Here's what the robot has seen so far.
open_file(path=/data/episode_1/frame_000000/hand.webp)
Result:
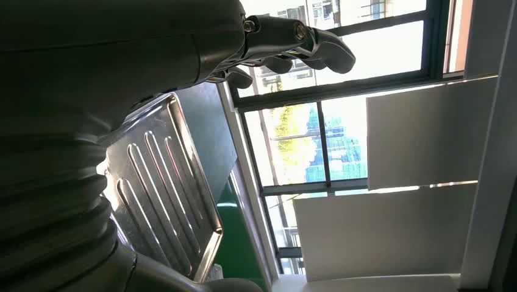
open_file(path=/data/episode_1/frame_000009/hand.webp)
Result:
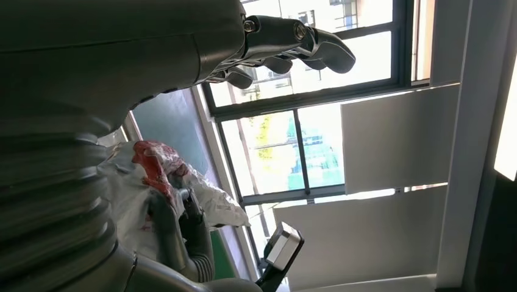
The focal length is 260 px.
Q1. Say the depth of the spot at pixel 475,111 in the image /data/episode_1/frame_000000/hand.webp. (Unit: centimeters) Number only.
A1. 229

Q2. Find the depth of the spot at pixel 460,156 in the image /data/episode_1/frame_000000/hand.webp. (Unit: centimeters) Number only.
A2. 247

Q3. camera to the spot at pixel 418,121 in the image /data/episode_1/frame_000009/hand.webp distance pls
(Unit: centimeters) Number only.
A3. 243

